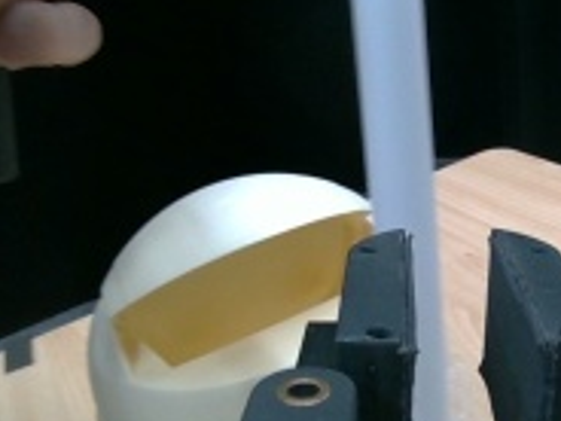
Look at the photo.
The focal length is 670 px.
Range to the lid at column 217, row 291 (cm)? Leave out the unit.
20.8
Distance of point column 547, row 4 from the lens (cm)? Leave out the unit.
154.0
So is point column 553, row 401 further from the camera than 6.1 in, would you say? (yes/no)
No
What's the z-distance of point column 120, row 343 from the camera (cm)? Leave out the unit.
22.4
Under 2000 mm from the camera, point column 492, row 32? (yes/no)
Yes
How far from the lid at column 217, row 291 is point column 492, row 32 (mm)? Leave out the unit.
1523
